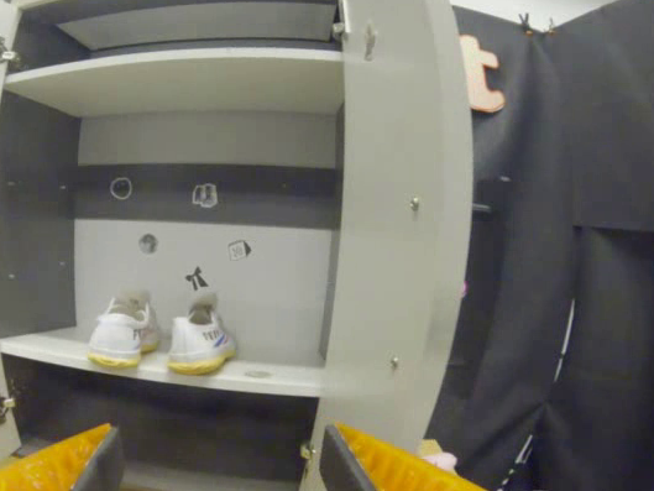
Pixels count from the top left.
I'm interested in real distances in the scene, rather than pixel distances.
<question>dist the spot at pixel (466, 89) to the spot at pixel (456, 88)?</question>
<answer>The segment joining the spot at pixel (466, 89) and the spot at pixel (456, 88) has a length of 0.6cm.</answer>
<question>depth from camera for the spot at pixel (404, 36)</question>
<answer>The depth of the spot at pixel (404, 36) is 21.6cm.</answer>
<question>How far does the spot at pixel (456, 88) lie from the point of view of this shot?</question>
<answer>The depth of the spot at pixel (456, 88) is 17.6cm.</answer>
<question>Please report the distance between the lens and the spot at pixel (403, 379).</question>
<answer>The range from the camera to the spot at pixel (403, 379) is 20.4cm.</answer>
